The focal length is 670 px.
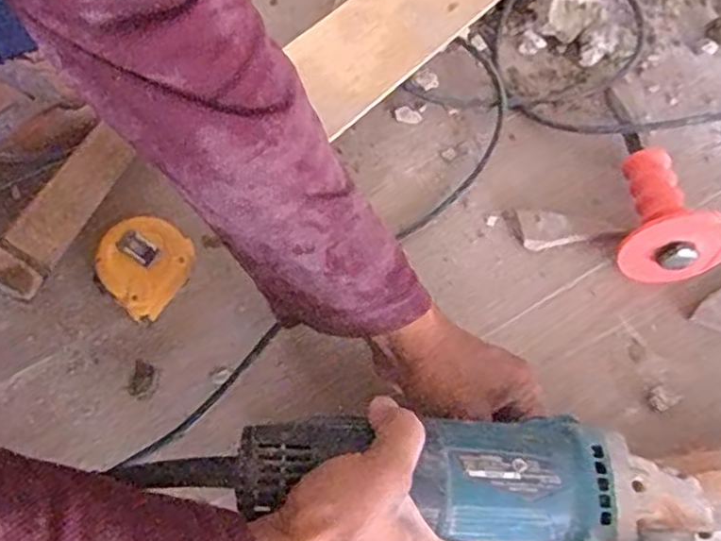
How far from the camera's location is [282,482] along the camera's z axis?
0.320m

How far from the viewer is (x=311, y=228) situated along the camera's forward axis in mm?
360

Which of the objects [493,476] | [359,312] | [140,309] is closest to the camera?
[493,476]

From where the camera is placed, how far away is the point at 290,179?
13.56 inches

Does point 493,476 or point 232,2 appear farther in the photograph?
point 493,476

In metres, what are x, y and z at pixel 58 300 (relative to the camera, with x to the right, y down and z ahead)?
(-0.226, 0.023, 0.474)

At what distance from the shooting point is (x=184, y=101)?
1.000 feet

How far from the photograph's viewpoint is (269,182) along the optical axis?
340 mm

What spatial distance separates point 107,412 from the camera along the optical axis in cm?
45.0

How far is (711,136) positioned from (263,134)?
46.9cm

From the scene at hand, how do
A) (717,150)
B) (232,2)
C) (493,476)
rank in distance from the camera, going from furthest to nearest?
(717,150) > (493,476) > (232,2)

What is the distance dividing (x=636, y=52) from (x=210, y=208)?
1.552ft

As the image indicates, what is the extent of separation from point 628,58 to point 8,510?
0.617 metres

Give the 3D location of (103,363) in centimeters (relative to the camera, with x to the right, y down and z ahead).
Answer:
(-18.7, 6.8, 46.2)

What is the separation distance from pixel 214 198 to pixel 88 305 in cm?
19.2

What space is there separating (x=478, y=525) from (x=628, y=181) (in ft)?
1.131

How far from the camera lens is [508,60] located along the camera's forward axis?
2.066ft

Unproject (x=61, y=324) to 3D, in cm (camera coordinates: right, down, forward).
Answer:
(-22.1, 4.0, 46.8)

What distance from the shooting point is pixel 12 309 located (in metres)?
0.466

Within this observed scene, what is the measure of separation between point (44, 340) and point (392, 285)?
26.2cm

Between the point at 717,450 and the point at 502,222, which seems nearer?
the point at 717,450

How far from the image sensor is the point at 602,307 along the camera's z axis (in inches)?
21.32

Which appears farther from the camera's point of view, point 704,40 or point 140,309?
point 704,40
